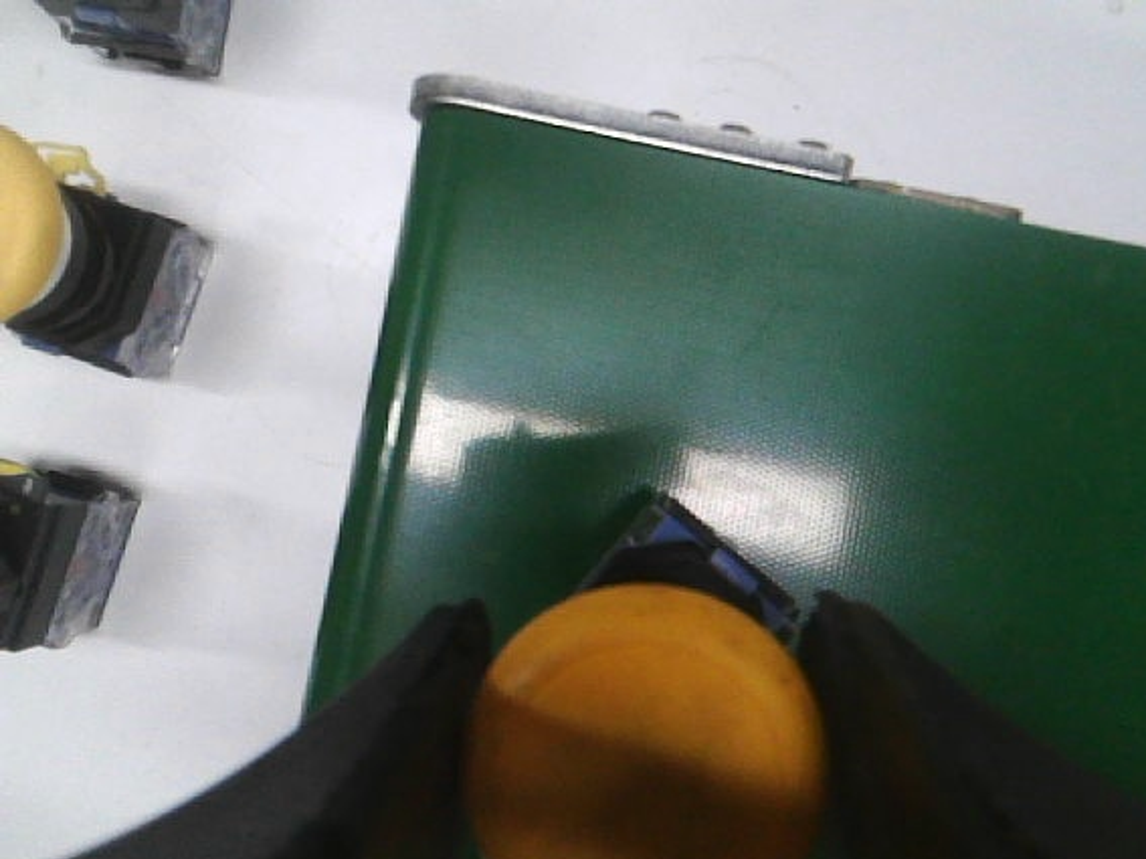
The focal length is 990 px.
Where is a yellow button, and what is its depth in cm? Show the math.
Location: (649, 762)
Edges: (470, 810), (817, 715)
Size in the image = √((817 - 470)² + (810 - 715)²) = 360 px
Real size ≈ 3.8 cm
Distance = focal length · real size / size in the image = 990 · 3.8 / 360 = 10.4 cm
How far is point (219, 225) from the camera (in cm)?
24.3
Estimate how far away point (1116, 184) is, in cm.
25.6
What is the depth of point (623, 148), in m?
0.180
